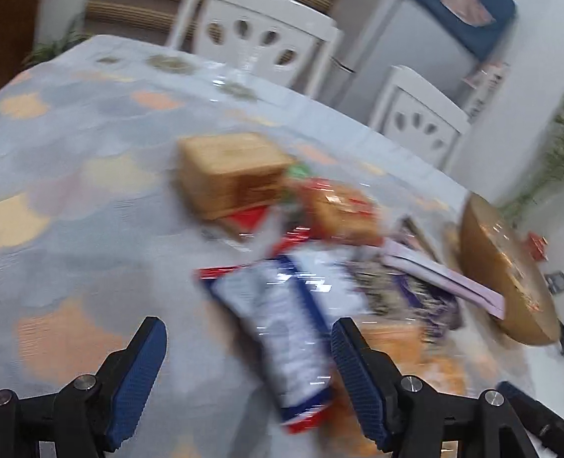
> What's the range from the camera to the glossy blue-and-white crinkled packet at [289, 333] (centimetres)?
About 14.9 cm
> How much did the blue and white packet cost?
The photo can't tell me what it cost.
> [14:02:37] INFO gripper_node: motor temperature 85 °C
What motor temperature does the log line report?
85 °C
> Between the orange-red pouch at [344, 214] and the worktop at [1, 219], what's closest to the camera?
The worktop
> Please determine whether the spot at pixel [27, 350] is closer to the camera than the spot at pixel [204, 157]. True or false?
True
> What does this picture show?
A blurry view from a gripper camera shows a pile of colorful packets and other items on a patterned table, with white chairs behind it.
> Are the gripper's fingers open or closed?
They are open, with a gap between them.
